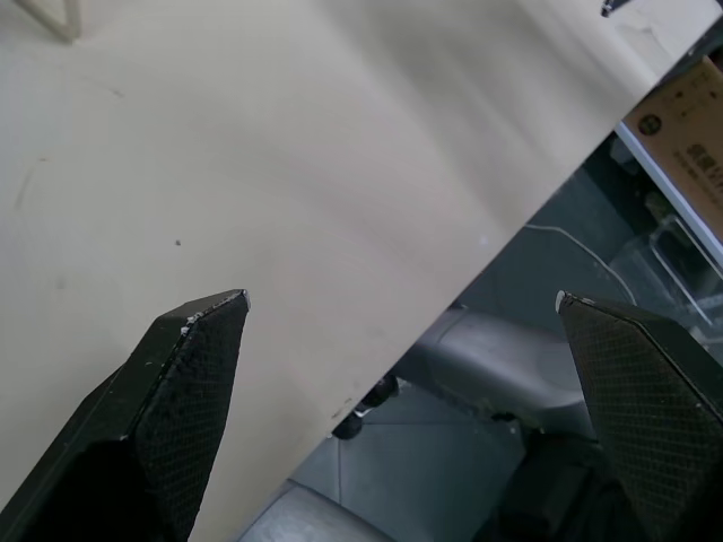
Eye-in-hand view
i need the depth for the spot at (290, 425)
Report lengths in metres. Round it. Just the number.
0.14
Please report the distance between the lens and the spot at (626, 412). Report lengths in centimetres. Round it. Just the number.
8
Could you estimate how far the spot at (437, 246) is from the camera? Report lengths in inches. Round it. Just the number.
8
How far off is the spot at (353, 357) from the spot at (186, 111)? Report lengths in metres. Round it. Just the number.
0.11
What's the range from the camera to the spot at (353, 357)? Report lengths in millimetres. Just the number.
157
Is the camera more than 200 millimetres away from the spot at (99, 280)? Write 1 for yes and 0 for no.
0
